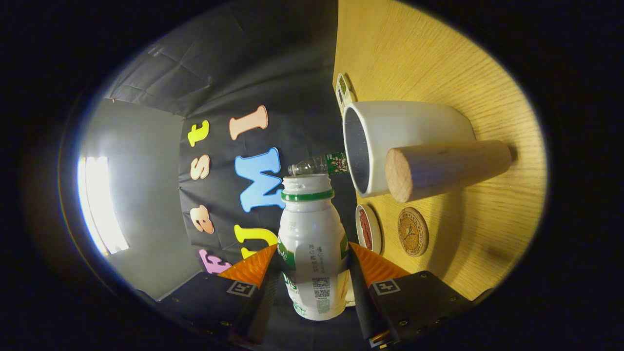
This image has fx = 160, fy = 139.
(1) Where in the image do you see the white bottle, and how far from the camera (in cm)? (Use 'can't see it' if it's out of view.)
Solution: x=312, y=244, 9.6 centimetres
